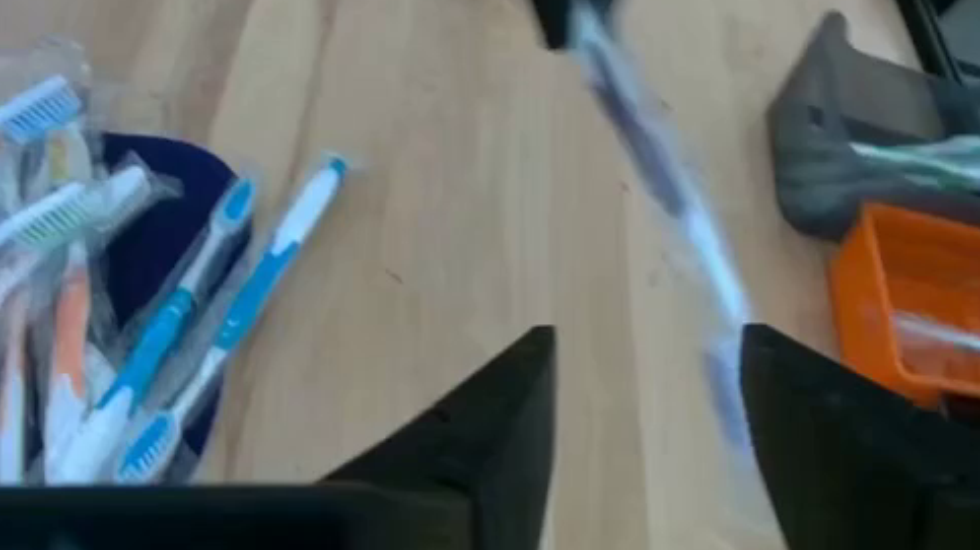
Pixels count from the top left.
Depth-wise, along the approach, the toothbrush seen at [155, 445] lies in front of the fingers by 4.2 in.
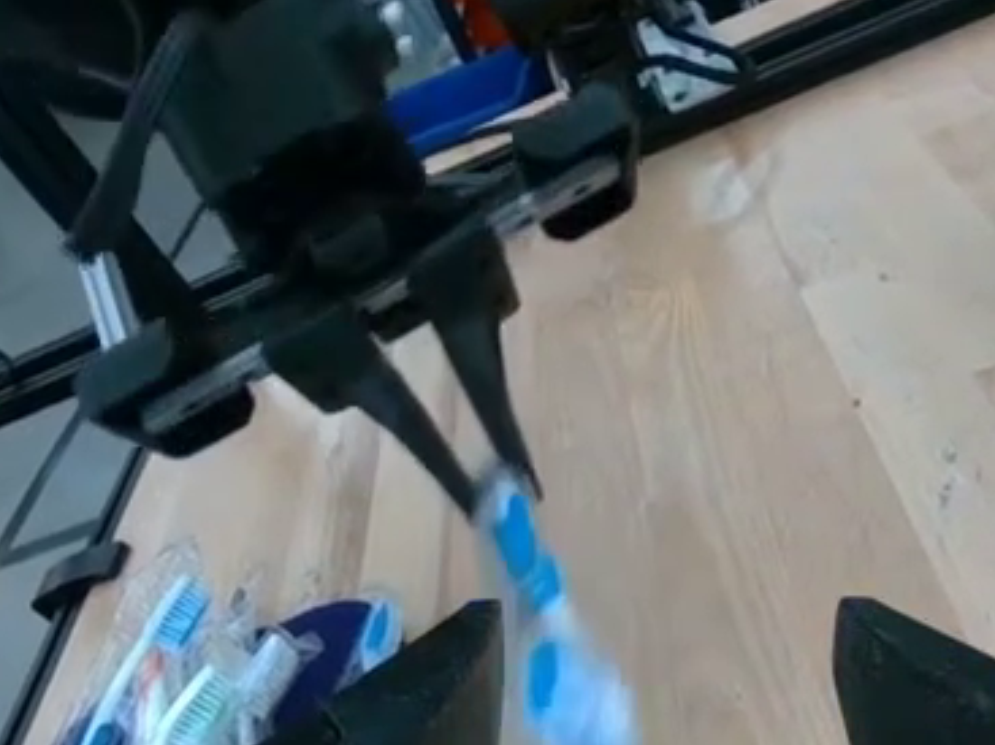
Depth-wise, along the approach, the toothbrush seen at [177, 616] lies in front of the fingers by 8.4 in.
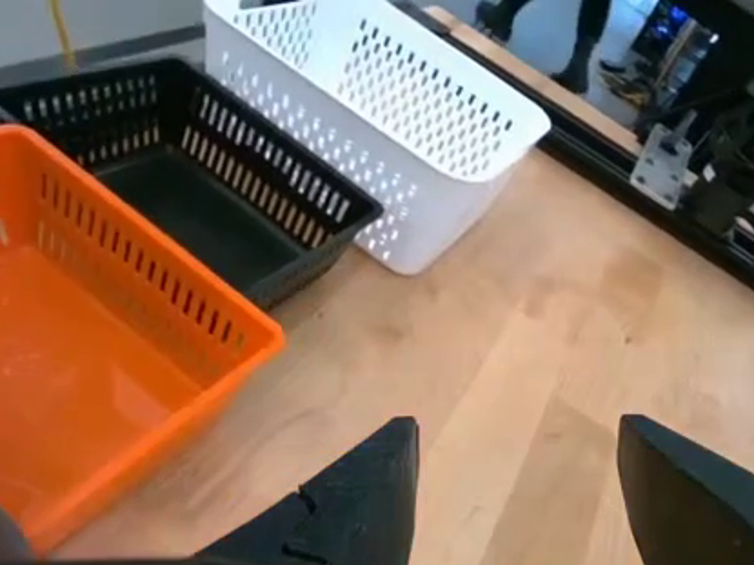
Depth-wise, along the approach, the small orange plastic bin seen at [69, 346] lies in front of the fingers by 5.5 in.
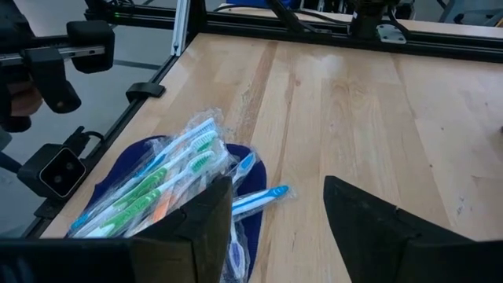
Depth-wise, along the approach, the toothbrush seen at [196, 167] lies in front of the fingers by 5.5 in.
